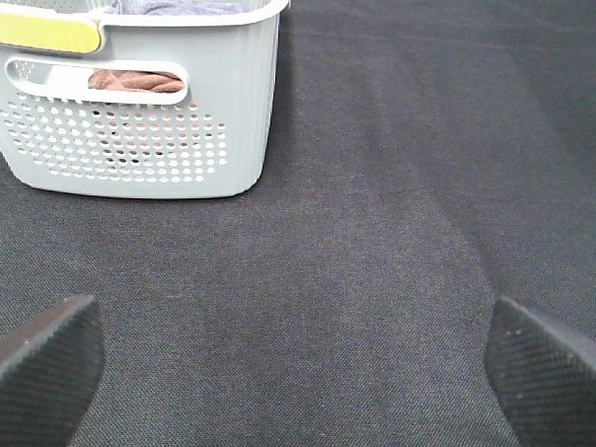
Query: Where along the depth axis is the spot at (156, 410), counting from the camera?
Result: 31.7 cm
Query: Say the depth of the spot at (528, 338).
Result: 10.5 cm
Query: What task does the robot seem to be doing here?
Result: It seems to be putting cloths into a container or taking them out.
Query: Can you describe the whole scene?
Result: A pale grey plastic basket with small holes in its side stands at the upper left, with a bluish-grey cloth and a brown cloth inside and a yellow piece on its rim. The rest of the dark fabric surface is empty. Two dark gripper fingers show at the lower corners.
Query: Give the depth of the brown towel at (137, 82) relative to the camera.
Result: 39.4 cm
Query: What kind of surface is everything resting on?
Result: A dark woven fabric.
